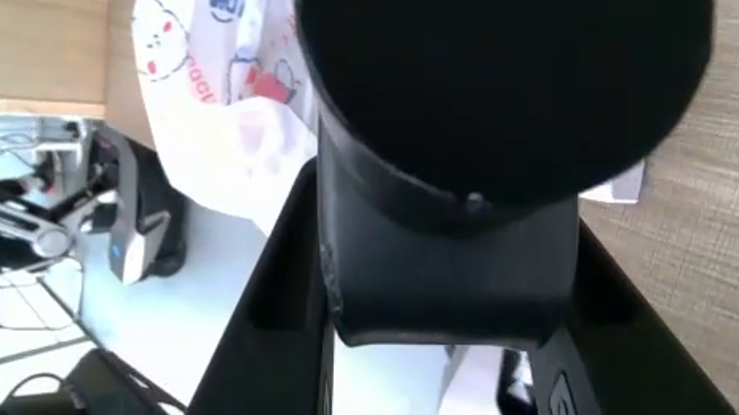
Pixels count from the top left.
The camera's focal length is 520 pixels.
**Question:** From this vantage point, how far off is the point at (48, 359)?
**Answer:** Maybe 2.63 meters.

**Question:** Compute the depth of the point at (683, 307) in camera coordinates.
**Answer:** 0.27 meters, roughly.

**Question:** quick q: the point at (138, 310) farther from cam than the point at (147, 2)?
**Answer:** Yes

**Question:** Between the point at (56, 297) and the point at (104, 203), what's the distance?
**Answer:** About 1.40 meters.

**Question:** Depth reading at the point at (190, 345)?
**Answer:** 2.04 meters from the camera.

